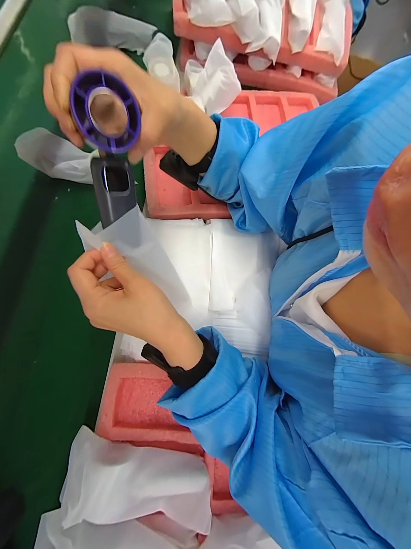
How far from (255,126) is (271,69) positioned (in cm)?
35.7

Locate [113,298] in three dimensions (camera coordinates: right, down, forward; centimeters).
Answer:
(-9.0, 2.5, 19.7)

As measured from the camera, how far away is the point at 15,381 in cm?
31.7

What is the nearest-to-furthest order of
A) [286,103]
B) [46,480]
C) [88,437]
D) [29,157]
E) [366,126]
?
[366,126] < [88,437] < [46,480] < [29,157] < [286,103]

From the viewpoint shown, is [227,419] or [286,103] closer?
[227,419]

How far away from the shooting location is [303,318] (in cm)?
24.1

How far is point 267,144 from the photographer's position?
0.31 m

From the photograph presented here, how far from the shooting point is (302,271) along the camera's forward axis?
254mm

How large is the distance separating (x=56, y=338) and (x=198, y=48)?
27.62 inches

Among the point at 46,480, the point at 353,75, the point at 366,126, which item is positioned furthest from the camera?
the point at 353,75

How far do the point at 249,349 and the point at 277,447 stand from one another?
14.6 cm

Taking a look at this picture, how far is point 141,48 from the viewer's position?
0.55 m

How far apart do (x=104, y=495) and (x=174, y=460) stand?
0.08 m

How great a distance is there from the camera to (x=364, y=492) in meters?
0.13

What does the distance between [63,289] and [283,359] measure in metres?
0.39

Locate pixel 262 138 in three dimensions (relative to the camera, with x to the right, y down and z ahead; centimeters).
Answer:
(8.9, -20.7, 32.0)

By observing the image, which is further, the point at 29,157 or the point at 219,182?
the point at 29,157

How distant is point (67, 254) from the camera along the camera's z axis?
0.39 metres

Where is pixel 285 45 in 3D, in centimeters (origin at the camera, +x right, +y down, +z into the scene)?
(19.0, -53.8, 50.4)

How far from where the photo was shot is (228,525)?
0.24 meters

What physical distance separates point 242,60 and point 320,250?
0.59m

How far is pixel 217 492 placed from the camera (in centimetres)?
27.4

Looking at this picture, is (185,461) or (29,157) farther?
(29,157)
